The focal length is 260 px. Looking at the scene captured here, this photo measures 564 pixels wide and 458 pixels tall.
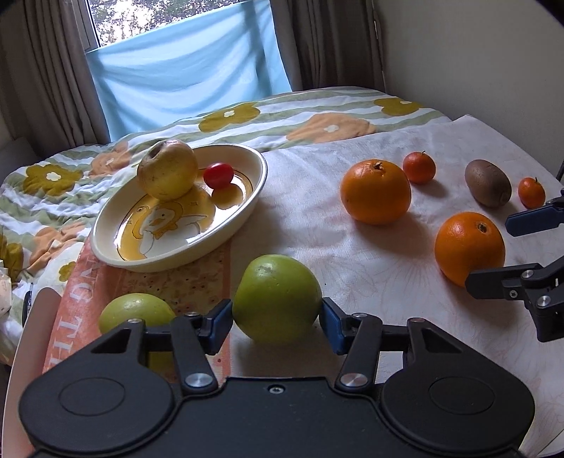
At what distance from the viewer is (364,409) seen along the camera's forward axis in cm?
5.1

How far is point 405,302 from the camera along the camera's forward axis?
0.160m

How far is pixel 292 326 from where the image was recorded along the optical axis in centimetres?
12.7

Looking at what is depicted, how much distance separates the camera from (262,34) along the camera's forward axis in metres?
1.139

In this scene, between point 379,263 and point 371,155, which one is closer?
point 379,263

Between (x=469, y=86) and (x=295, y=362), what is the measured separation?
1.137 m

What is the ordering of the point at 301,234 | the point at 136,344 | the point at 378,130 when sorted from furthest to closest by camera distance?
the point at 378,130 → the point at 301,234 → the point at 136,344

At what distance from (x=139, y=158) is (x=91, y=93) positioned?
71.6 cm

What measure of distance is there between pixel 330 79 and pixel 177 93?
88.6 cm

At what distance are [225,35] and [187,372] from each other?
1.618 meters

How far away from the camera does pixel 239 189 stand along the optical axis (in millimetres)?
271

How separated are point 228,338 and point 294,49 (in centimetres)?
148.8

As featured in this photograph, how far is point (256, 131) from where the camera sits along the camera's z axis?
0.861 meters

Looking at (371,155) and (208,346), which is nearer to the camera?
(208,346)

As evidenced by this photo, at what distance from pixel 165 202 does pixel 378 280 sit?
0.244 metres

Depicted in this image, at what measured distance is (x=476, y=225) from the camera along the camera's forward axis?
0.139 metres

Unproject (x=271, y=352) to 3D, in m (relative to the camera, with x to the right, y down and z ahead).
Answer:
(-0.003, 0.066, 0.155)

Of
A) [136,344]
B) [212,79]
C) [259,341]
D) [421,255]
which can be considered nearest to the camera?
[136,344]

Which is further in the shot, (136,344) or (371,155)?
(371,155)

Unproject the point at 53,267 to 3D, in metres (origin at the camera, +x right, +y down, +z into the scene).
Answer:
(-0.606, 0.059, 0.520)

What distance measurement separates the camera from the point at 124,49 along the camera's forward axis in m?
0.978

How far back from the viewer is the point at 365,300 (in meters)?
0.169

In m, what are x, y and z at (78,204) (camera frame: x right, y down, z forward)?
(-0.759, -0.159, 0.785)
